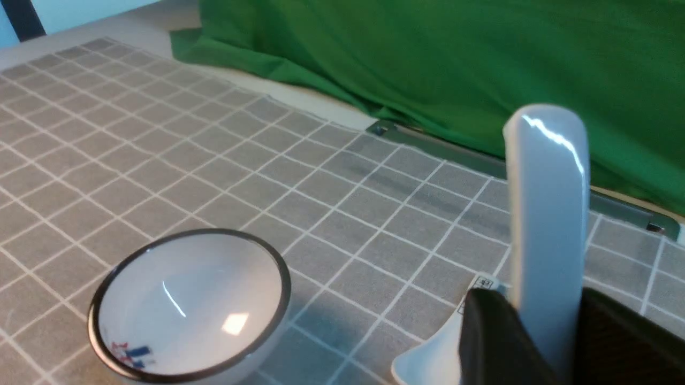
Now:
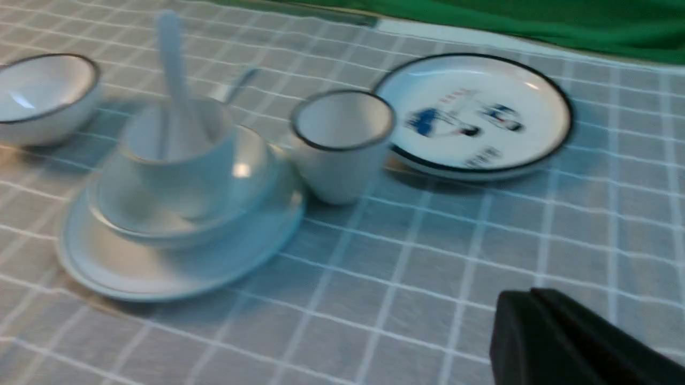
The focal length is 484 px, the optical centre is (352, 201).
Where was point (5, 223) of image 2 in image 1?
out of view
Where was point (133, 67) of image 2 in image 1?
[320, 242]
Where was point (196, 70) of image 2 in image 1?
[410, 267]
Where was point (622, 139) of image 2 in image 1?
out of view
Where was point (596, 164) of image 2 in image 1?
out of view
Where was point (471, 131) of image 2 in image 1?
out of view
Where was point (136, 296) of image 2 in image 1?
out of view
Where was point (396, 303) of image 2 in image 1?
out of view
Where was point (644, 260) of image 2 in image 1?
out of view
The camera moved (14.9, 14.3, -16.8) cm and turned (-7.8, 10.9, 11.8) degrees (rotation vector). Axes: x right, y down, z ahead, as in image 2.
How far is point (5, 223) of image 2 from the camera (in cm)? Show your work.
Same point in image 1: out of view, so can't triangulate
Depth by eye ≈ 38.7 cm
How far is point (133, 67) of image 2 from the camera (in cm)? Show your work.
Same point in image 1: (320, 242)
Lens distortion: small
With the camera's turn undone = (320, 242) rotated by (7.8, -10.9, -11.8) degrees = (229, 192)
Disparity in y = 192 − 67 = 125 px
Pixels from centre = 192 − 201 = -9 px
Depth = (focal length × move down − pixels from centre × move ahead) ÷ disparity = (484 × 14.3 − (-9) × (-16.8)) ÷ 125 = (6921.2 − 151.2) ÷ 125 = 6770 ÷ 125 = 54.2 cm
